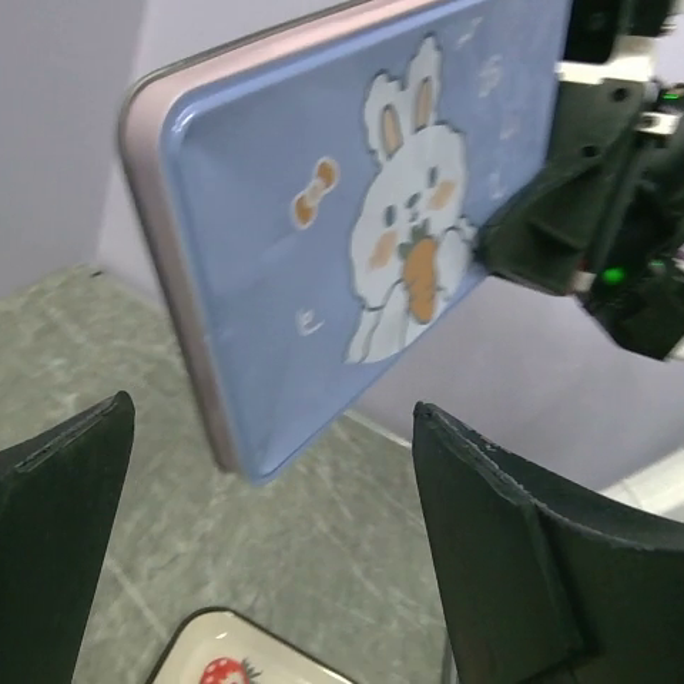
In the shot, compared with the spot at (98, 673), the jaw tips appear higher.
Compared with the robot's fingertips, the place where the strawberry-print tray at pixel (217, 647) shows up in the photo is lower.
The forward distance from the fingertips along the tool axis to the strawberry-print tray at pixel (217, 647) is 1.0 inches.
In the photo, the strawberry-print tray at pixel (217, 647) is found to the left of the gripper.
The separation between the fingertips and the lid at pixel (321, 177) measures 2.4 inches.
